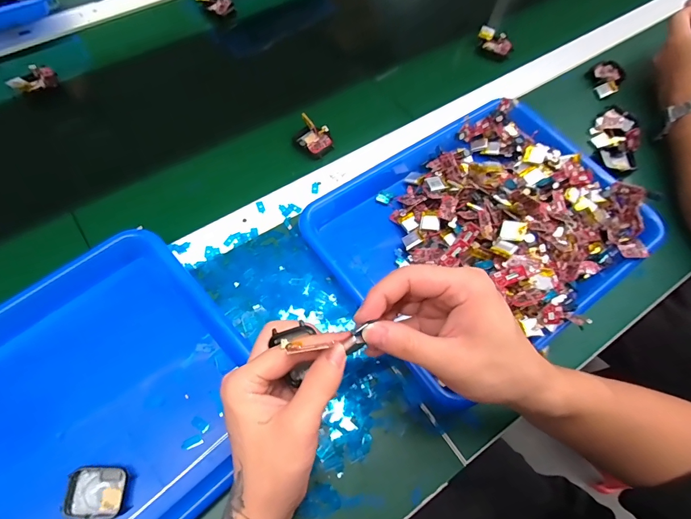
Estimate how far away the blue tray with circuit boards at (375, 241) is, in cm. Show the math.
Opposite edges: (415, 383), (650, 206)
Actual size ≈ 31.2 cm
Apparent size = √((650 − 415)² + (383 − 206)²) = 294 px
Focal length ≈ 370 px
Distance = focal length × actual size ÷ apparent size = 370 × 31.2 ÷ 294 = 39.3 cm
